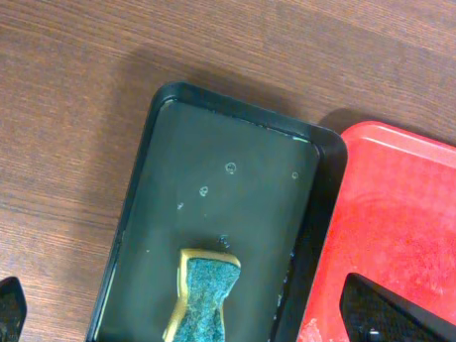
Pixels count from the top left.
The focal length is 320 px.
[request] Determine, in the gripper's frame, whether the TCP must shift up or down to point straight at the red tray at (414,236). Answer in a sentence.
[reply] You'd move down.
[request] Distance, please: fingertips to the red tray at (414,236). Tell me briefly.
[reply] Around 36.5 centimetres to the red tray at (414,236).
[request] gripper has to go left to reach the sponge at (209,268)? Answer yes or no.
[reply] no
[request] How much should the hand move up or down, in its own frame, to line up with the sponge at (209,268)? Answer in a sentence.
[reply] Shift 12.9 centimetres down.
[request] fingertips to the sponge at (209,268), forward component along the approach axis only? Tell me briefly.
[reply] About 15.7 centimetres along the axis.
